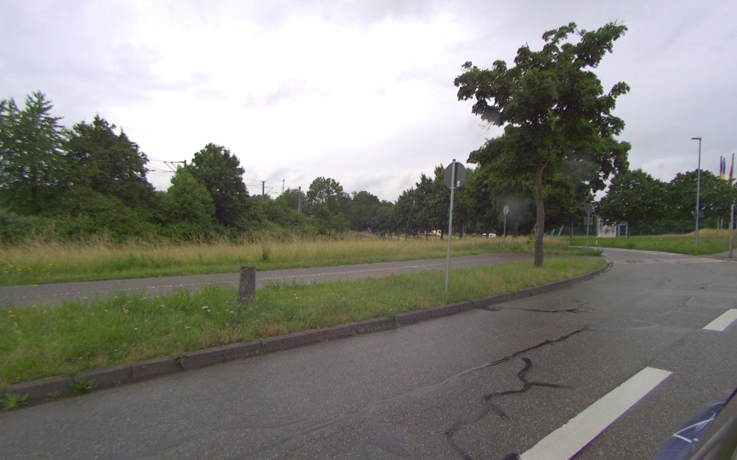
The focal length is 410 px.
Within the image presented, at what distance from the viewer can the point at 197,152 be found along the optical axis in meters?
49.0

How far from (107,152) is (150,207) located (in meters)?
8.37

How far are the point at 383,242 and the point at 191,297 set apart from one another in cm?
1330

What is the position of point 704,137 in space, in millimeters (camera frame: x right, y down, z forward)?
(26219, -6976, 33186)

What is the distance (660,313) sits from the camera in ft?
26.8

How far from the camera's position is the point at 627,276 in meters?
15.2

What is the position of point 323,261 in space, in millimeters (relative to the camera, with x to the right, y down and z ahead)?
(-1609, 1059, 14565)

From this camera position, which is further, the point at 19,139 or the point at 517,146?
the point at 19,139

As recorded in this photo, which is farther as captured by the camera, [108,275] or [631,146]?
[631,146]

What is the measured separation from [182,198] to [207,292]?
115ft

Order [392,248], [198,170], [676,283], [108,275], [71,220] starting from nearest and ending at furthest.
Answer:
[108,275] < [676,283] < [392,248] < [71,220] < [198,170]

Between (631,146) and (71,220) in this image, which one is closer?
(71,220)

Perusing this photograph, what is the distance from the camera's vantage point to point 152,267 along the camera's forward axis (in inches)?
452

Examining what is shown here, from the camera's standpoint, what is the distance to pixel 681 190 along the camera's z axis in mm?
79168

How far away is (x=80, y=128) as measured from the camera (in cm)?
3534

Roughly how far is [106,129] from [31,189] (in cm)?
747

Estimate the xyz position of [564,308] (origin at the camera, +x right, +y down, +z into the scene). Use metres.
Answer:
(4.05, 1.56, 8.68)

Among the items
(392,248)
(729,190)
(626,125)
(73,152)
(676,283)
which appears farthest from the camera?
(729,190)

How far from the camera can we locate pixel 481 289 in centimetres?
958

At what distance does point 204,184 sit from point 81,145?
11.7 meters

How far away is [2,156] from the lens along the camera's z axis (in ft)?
95.4

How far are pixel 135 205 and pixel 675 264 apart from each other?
38.4m

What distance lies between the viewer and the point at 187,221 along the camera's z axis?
37.7 m
